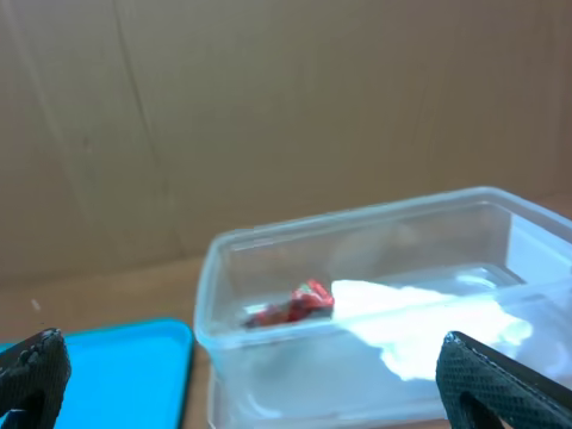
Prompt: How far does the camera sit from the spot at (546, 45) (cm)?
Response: 57.2 cm

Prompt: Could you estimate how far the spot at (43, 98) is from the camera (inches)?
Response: 21.5 in

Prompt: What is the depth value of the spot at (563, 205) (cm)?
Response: 62.0 cm

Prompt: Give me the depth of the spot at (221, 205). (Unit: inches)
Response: 24.6 in

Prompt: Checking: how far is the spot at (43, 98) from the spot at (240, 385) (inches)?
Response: 20.1 in

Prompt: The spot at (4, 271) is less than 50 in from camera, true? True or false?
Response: true

